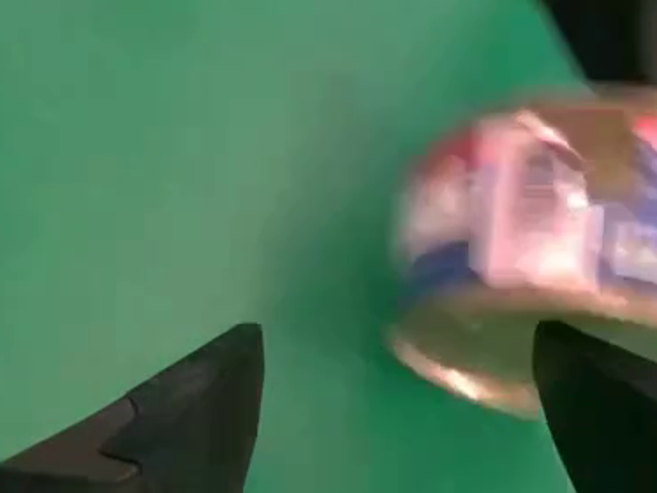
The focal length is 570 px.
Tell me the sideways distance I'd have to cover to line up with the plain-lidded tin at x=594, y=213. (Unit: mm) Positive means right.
33
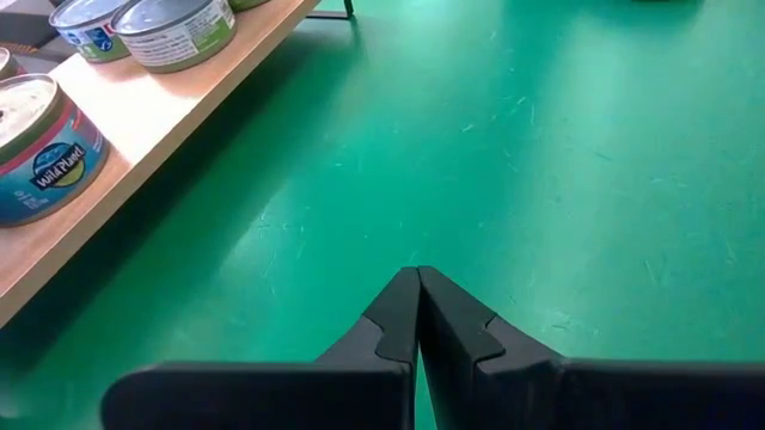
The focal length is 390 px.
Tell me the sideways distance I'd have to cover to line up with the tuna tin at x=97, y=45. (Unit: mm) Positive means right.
-245
